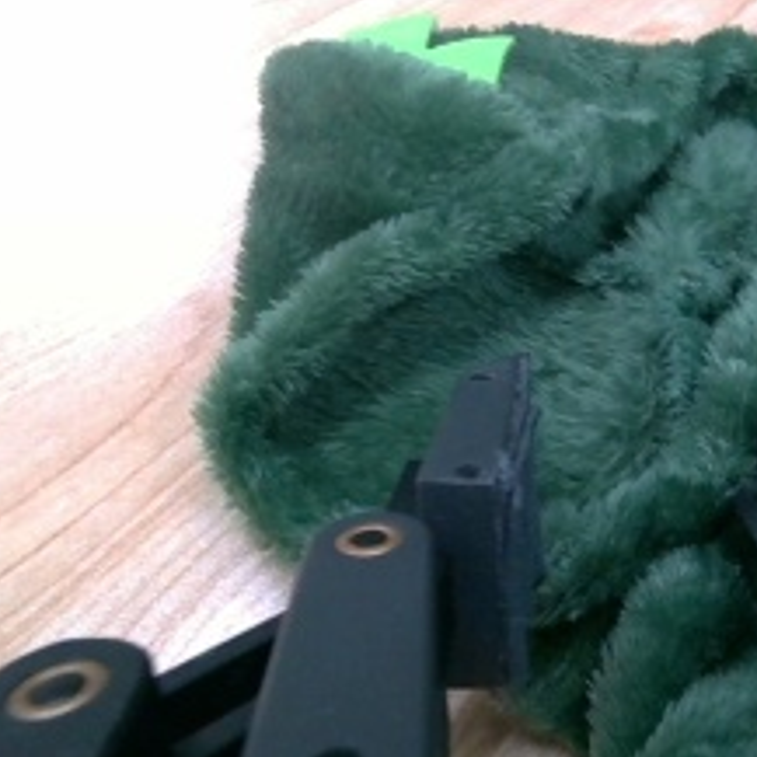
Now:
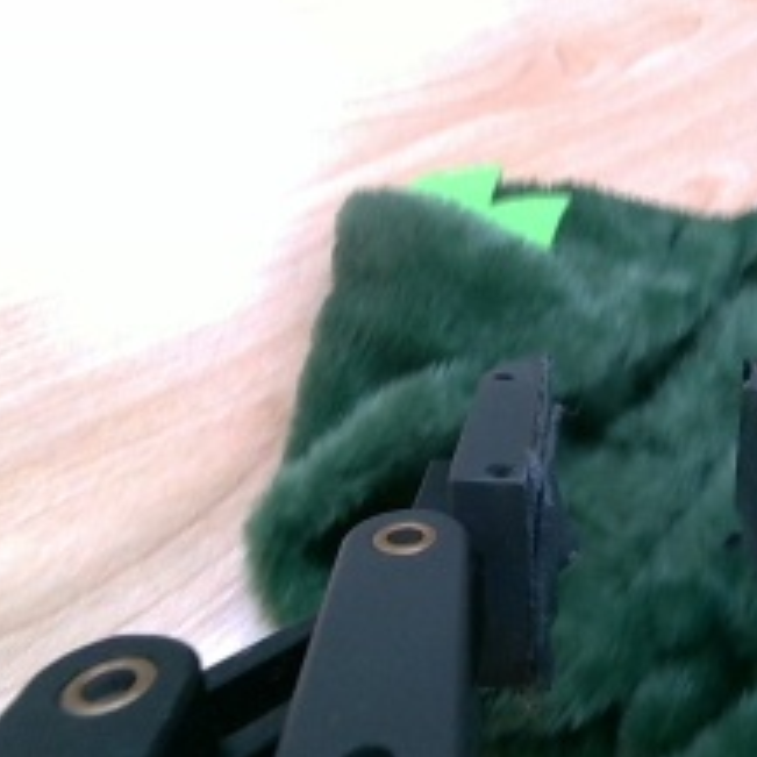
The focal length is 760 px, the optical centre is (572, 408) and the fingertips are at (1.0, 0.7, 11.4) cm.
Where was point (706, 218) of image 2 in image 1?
[665, 44]
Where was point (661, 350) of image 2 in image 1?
[628, 186]
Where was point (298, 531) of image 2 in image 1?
[255, 409]
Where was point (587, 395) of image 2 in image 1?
[552, 240]
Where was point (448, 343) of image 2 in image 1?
[395, 195]
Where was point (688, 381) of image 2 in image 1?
[662, 215]
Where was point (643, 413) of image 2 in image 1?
[614, 253]
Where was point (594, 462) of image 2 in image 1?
[562, 309]
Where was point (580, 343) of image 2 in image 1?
[538, 179]
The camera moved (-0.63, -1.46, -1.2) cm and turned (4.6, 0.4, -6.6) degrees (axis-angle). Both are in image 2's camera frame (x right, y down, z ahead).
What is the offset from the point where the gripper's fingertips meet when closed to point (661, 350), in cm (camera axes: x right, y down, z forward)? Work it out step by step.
Same point in image 1: (628, 186)
Lens distortion: small
Corrected for the turn = (628, 186) rotated by (-4.6, -0.4, 6.6) degrees = (643, 258)
Parallax in y = 258 − 350 = -92 px
Pixels from centre = 258 − 408 = -150 px
Depth = (focal length × move down − pixels from centre × move ahead) ÷ parallax = (760 × (-1.46) − (-150) × (-1.2)) ÷ (-92) = (-1109.6 − 180) ÷ (-92) = -1289.6 ÷ (-92) = 14.0 cm
Right of the camera = (x − centre x) × depth ÷ focal length = (661 − 572) × 14.0 ÷ 760 = 1.6 cm
Down from the camera = (y − centre y) × depth ÷ focal length = (350 − 408) × 14.0 ÷ 760 = -1.1 cm
From the fingertips = (right, down, depth) − fingertips = (1.6, -1.1, 14.0) − (1.0, 0.7, 11.4) = (0.6, -1.8, 2.6) cm
Between the fingers? no
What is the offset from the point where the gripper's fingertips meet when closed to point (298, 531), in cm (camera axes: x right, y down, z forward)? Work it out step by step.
Same point in image 1: (255, 409)
Lens distortion: small
Corrected for the turn = (255, 409) rotated by (-4.6, -0.4, 6.6) degrees = (247, 433)
Parallax in y = 433 − 531 = -98 px
Pixels from centre = 433 − 408 = 25 px
Depth = (focal length × move down − pixels from centre × move ahead) ÷ parallax = (760 × (-1.46) − 25 × (-1.2)) ÷ (-98) = (-1109.6 − (-30)) ÷ (-98) = -1079.6 ÷ (-98) = 11.0 cm
Right of the camera = (x − centre x) × depth ÷ focal length = (298 − 572) × 11.0 ÷ 760 = -4.0 cm
Down from the camera = (y − centre y) × depth ÷ focal length = (531 − 408) × 11.0 ÷ 760 = 1.8 cm
From the fingertips = (right, down, depth) − fingertips = (-4.0, 1.8, 11.0) − (1.0, 0.7, 11.4) = (-5.0, 1.1, -0.4) cm
Between the fingers? maybe
